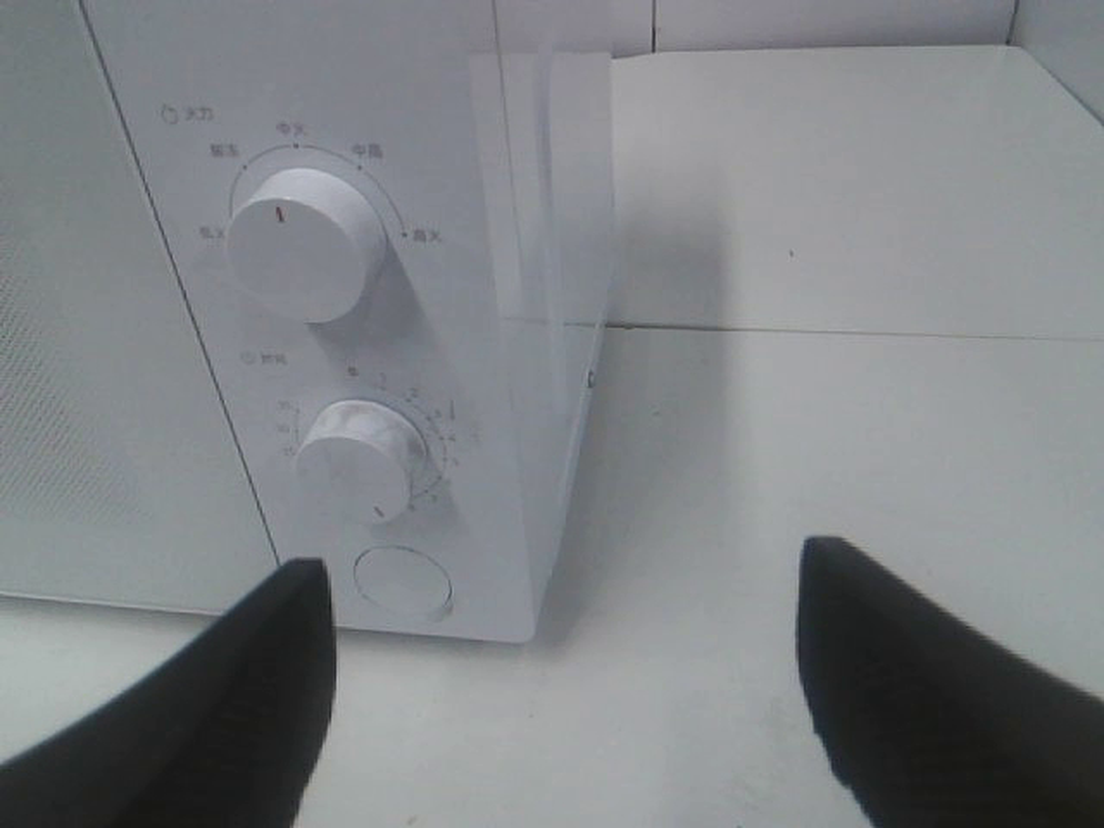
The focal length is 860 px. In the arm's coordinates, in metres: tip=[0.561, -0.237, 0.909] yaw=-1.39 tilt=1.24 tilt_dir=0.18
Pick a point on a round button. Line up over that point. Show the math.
Round button: pixel (401, 582)
Where the gripper would land: below the picture
Gap right in the picture ≈ -0.049 m
Gap up in the picture ≈ 0.117 m
Picture right, in the arm's axes = (cos(yaw), sin(yaw)) = (cos(-1.39), sin(-1.39)) = (0.180, -0.984)
Picture up, in the arm's axes = (-sin(yaw), cos(yaw)) = (0.984, 0.180)
Move = gap right × picture right + gap up × picture up = -0.049 × (0.180, -0.984) + 0.117 × (0.984, 0.180) = (0.106, 0.069) m
New position = tip + move = (0.561, -0.237) + (0.106, 0.069) = (0.667, -0.168) m
Length of the move = √(0.106² + 0.069²) = 0.126 m
Lined up before moving (within 0.02 m)? 0.126 ≥ 0.02, so no
